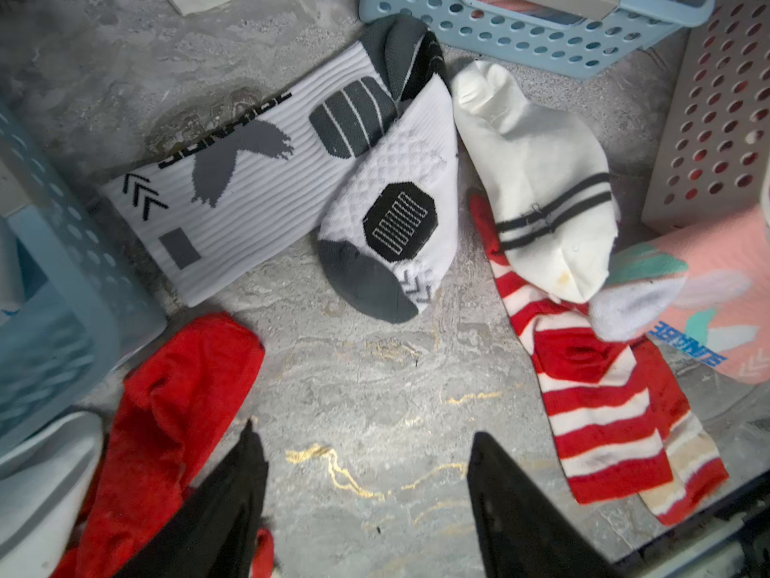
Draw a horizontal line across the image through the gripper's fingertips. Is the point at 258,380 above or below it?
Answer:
above
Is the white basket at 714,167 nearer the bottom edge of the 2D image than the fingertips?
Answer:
no
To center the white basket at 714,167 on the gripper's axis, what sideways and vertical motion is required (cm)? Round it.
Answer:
24 right; 4 up
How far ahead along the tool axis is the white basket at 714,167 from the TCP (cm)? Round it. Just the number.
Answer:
17
